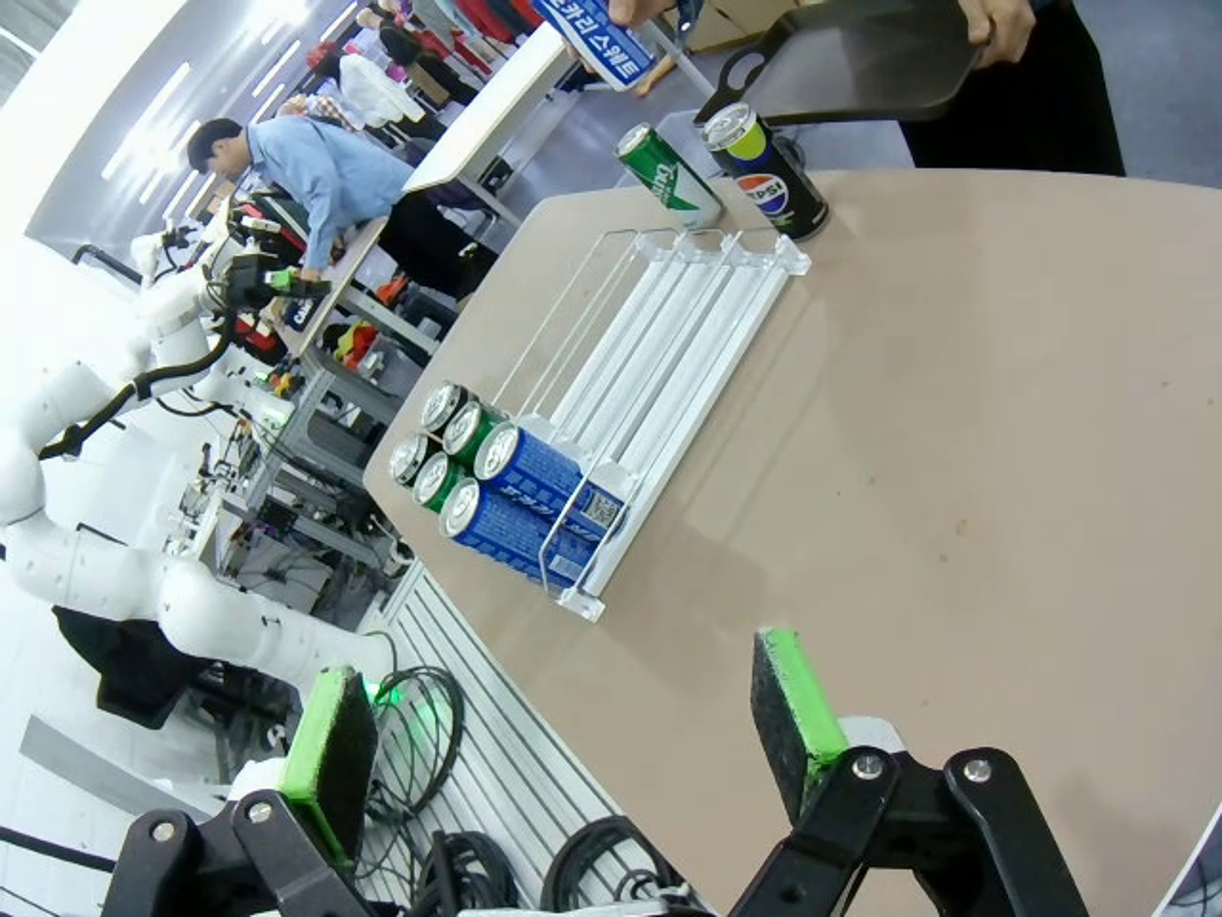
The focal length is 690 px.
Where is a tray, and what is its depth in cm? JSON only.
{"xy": [837, 58], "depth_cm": 67.2}
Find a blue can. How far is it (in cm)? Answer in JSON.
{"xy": [520, 467], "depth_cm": 53.1}
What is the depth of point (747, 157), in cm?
55.5
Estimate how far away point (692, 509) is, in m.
0.568
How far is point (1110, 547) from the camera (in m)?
0.319
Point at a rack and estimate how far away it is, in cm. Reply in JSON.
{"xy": [638, 344], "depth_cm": 72.6}
